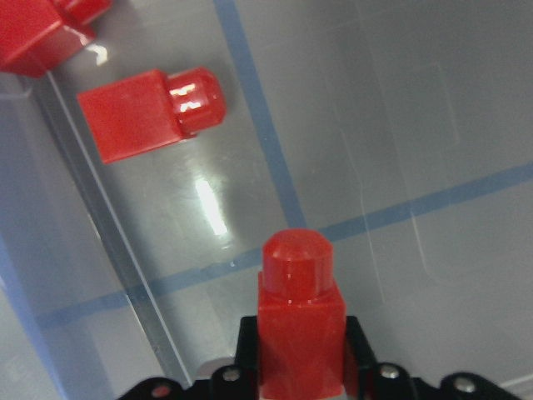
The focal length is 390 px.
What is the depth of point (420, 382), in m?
0.116
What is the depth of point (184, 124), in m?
0.166
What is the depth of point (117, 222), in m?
0.207
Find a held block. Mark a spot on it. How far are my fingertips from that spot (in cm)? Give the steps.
Where the fingertips would meet: pixel (298, 340), depth ≈ 16.0 cm
Held block: pixel (301, 333), depth ≈ 13.1 cm
Ahead = object depth - fingertip depth = 13.1 - 16.0 = -2.9 cm
Right of the fingertips ≈ -0.1 cm
Down from the fingertips ≈ -1.2 cm
Total distance = √(ahead² + right² + down²) = √((-2.9)² + (-0.1)² + (-1.2)²) = 3.1 cm
